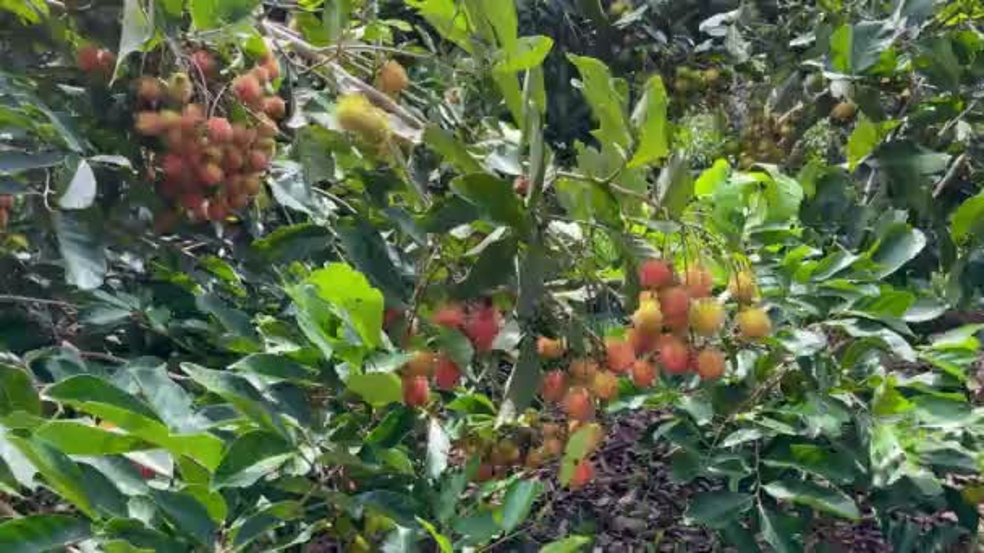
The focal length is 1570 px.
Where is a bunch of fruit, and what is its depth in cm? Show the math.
Position in the image: (654, 341)
Endpoints: (541, 451), (753, 280)
Apparent span = sqrt((753 - 541)^2 + (451 - 280)^2) = 272 px
Real span ≈ 32.9 cm
Depth = focal length * real span / apparent span = 1570 * 32.9 / 272 = 189.9 cm
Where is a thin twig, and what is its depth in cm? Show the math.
Position in the image: (342, 75)
Endpoints: (261, 21), (423, 126)
Apparent span = sqrt((423 - 261)^2 + (126 - 21)^2) = 193 px
Real span ≈ 24.9 cm
Depth = focal length * real span / apparent span = 1570 * 24.9 / 193 = 202.6 cm
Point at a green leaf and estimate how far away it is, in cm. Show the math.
Position in the image: (86, 439)
Endpoints: (34, 430), (151, 447)
Apparent span = sqrt((151 - 34)^2 + (447 - 430)^2) = 118 px
Real span ≈ 11.7 cm
Depth = focal length * real span / apparent span = 1570 * 11.7 / 118 = 155.7 cm
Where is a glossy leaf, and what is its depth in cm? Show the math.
Position in the image: (814, 497)
Endpoints: (766, 484), (860, 511)
Apparent span = sqrt((860 - 766)^2 + (511 - 484)^2) = 98 px
Real span ≈ 14.1 cm
Depth = focal length * real span / apparent span = 1570 * 14.1 / 98 = 225.9 cm
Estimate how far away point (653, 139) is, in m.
1.75
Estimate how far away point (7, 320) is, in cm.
228.0
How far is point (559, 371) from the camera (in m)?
1.94
